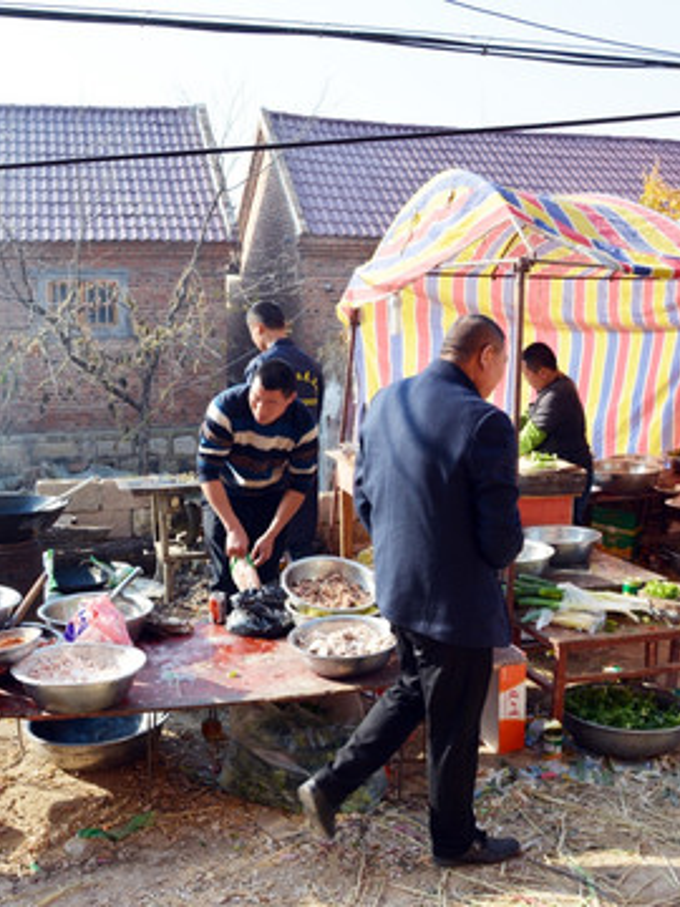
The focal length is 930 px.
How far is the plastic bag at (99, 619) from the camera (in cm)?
414.1
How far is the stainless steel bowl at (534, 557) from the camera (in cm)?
560.2
